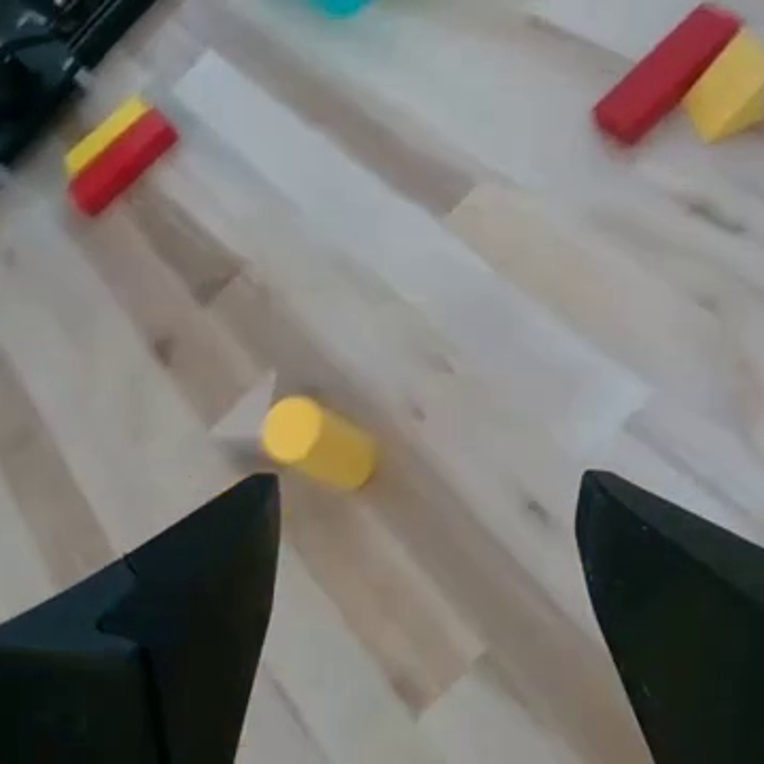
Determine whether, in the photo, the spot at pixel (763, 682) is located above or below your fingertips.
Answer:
below
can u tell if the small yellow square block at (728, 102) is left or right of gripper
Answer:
right
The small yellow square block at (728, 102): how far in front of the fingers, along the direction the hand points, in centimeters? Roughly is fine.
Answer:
25
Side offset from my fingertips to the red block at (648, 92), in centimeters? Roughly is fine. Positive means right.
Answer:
13
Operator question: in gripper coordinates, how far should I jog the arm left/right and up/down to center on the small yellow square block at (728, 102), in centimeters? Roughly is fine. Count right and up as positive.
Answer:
16, 7
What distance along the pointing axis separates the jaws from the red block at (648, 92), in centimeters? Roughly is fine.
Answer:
27
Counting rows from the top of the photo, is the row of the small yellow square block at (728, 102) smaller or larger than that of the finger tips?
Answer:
smaller
